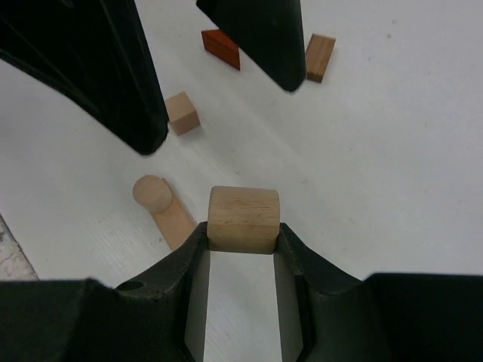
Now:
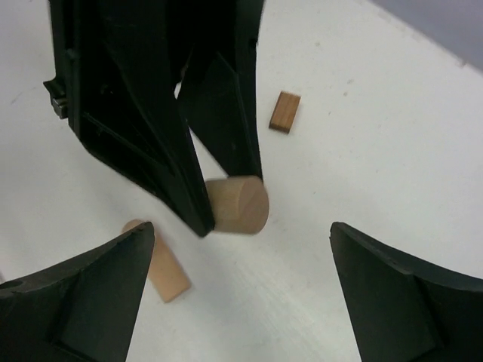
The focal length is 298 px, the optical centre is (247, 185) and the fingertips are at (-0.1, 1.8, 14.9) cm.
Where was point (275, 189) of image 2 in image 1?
[306, 145]
